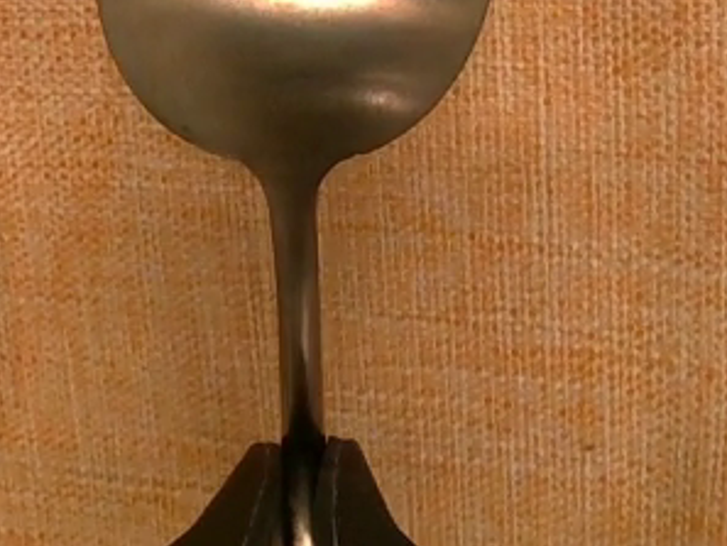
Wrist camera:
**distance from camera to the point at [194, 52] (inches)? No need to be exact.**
5 inches

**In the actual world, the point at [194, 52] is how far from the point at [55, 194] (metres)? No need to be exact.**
0.06 metres

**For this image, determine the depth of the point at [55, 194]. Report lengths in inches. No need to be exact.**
7 inches

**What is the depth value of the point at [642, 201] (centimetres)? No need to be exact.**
16 centimetres

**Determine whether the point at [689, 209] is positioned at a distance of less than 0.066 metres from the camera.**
nope

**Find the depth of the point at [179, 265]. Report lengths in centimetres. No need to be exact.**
17 centimetres

